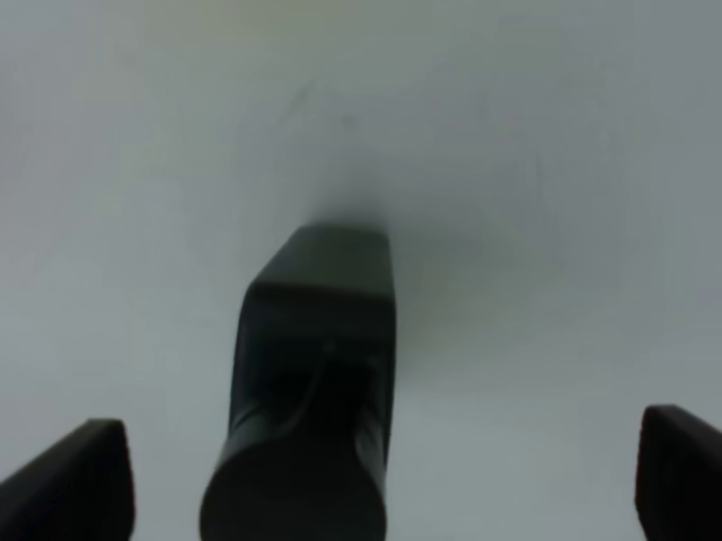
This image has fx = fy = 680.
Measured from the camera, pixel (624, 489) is 27.5 centimetres away.
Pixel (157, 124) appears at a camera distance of 25.0 centimetres.
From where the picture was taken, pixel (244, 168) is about 25.2 centimetres away.
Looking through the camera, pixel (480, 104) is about 24.8 centimetres away.
